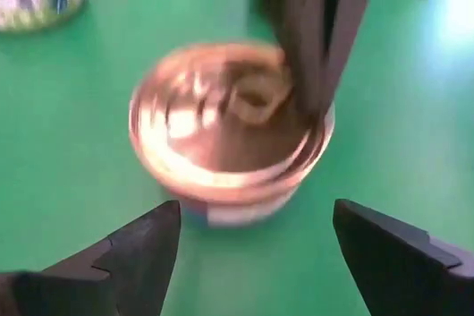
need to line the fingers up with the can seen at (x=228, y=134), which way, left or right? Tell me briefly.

The can seen at (x=228, y=134)? left.

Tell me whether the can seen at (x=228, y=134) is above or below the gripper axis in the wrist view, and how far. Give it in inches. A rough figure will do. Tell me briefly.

Just 1 inch up.

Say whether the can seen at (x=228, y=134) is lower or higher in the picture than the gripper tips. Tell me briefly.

The can seen at (x=228, y=134) is higher in the picture.

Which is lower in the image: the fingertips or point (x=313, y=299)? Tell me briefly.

In the image, point (x=313, y=299) appears lower than the fingertips.

